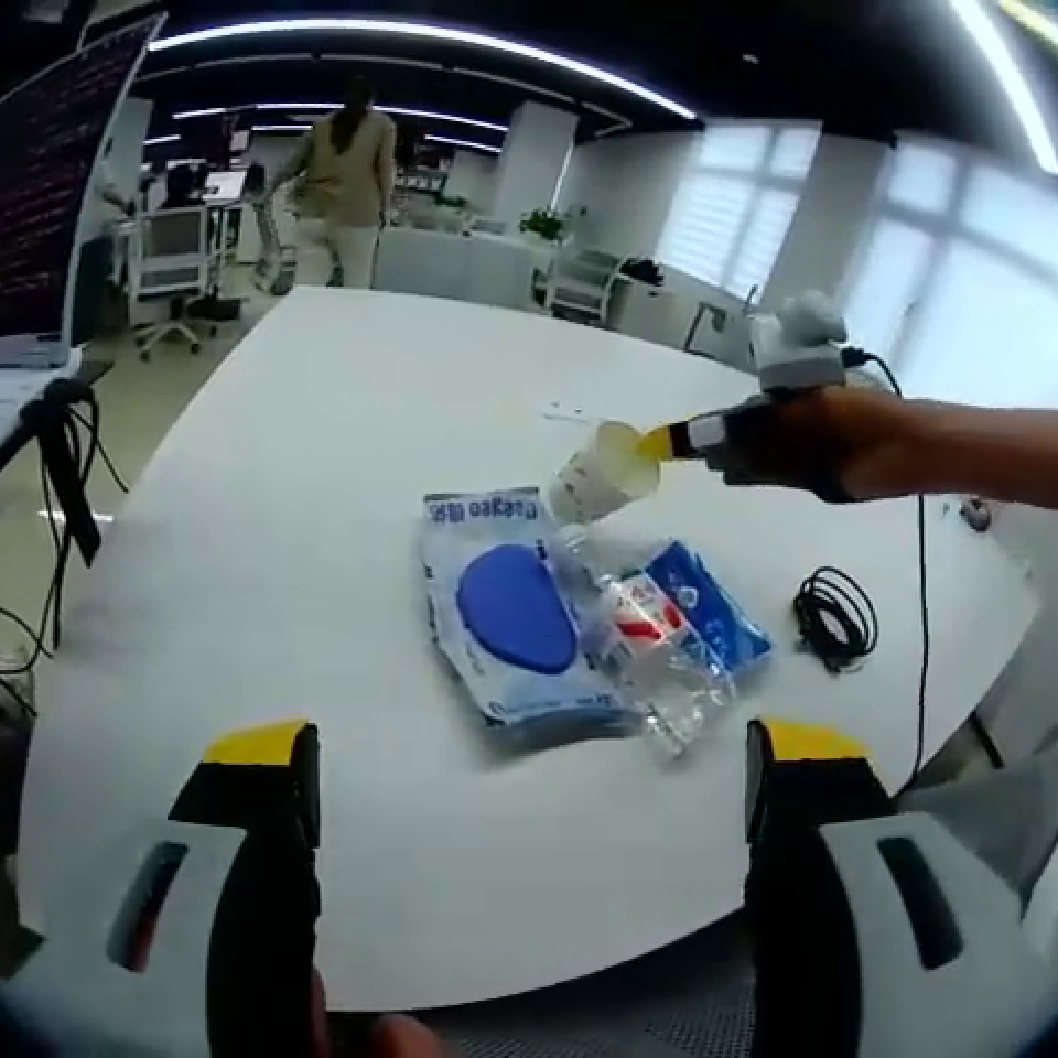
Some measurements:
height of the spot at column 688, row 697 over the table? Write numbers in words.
Three centimetres.
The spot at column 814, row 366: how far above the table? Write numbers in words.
Twenty-two centimetres.
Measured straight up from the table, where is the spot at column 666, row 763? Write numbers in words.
Zero centimetres.
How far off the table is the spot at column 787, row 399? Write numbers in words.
Nineteen centimetres.
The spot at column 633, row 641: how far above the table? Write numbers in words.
Five centimetres.
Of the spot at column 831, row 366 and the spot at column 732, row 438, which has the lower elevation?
The spot at column 732, row 438.
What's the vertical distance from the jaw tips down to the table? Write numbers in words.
Thirteen centimetres.
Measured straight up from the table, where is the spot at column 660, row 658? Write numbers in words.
Five centimetres.
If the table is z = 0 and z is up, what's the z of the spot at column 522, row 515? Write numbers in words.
Two centimetres.
